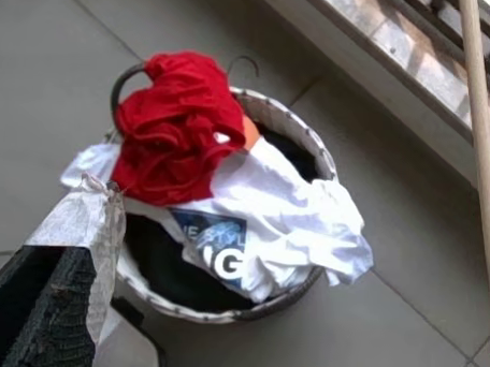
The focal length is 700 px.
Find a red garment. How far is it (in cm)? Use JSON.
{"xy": [178, 121], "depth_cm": 97.3}
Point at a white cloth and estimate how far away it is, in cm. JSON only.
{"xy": [290, 220], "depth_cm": 100.4}
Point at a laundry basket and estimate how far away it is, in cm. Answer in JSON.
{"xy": [290, 134], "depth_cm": 109.3}
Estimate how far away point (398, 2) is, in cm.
115.8
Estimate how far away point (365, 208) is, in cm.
138.2
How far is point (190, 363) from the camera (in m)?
1.31
